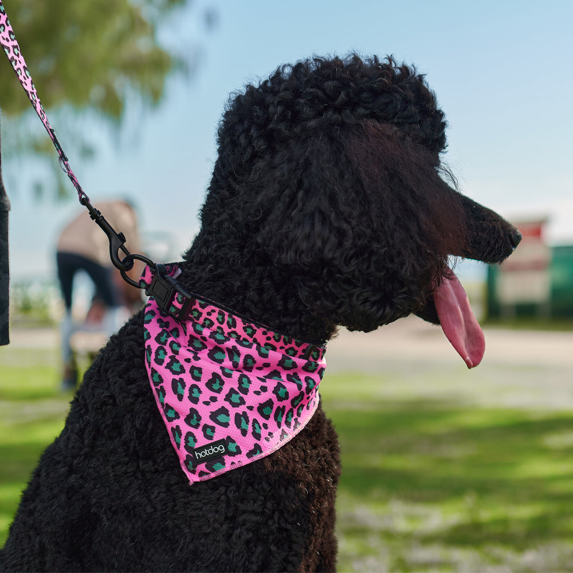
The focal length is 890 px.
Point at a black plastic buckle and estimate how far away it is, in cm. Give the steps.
Location: (168, 293)
Opposite edges: (155, 265), (186, 317)
Apparent span = √((186 − 155)² + (317 − 265)²) = 61 px
True span ≈ 4.7 cm
Depth = focal length × true span / apparent span = 890 × 4.7 / 61 = 68.6 cm
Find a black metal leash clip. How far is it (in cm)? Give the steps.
Location: (112, 238)
Opposite edges: (85, 197), (130, 270)
Apparent span = √((130 − 85)² + (270 − 197)²) = 86 px
True span ≈ 6.9 cm
Depth = focal length × true span / apparent span = 890 × 6.9 / 86 = 71.4 cm
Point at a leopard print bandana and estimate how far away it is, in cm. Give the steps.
Location: (227, 385)
Opposite edges: (145, 324), (294, 435)
Apparent span = √((294 − 145)² + (435 − 324)²) = 186 px
True span ≈ 14.1 cm
Depth = focal length × true span / apparent span = 890 × 14.1 / 186 = 67.5 cm
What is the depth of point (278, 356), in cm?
67.8
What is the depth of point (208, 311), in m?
0.67
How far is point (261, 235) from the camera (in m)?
0.66
